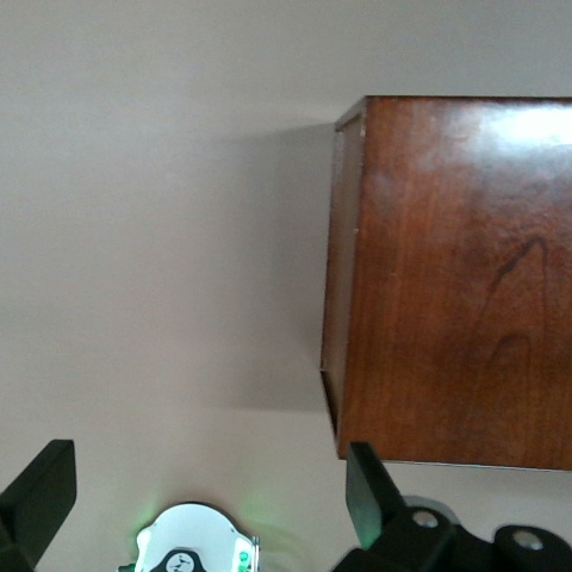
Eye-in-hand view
- claw tip to the wooden box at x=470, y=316 distance: 33.9 cm
